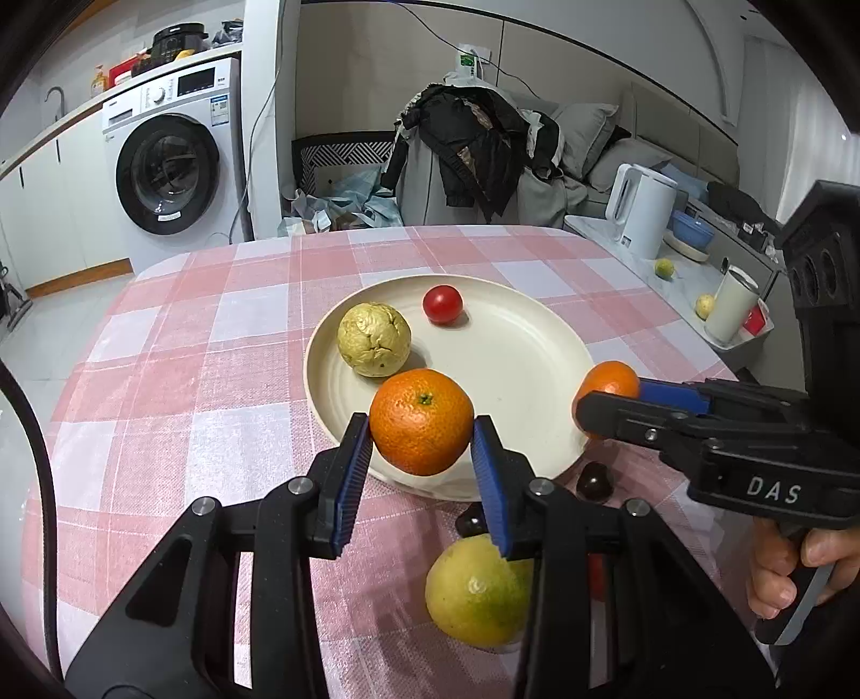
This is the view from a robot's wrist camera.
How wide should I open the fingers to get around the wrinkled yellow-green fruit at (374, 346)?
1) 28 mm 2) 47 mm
2)

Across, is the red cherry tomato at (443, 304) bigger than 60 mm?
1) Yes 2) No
2)

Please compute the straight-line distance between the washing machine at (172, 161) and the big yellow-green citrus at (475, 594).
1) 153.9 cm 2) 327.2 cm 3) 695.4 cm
1)

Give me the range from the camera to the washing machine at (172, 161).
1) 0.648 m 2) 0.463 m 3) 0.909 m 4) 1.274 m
3)

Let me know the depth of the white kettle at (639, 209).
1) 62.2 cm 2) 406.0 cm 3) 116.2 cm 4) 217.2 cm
1)

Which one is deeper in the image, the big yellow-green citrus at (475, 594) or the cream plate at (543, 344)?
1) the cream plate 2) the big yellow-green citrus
1)

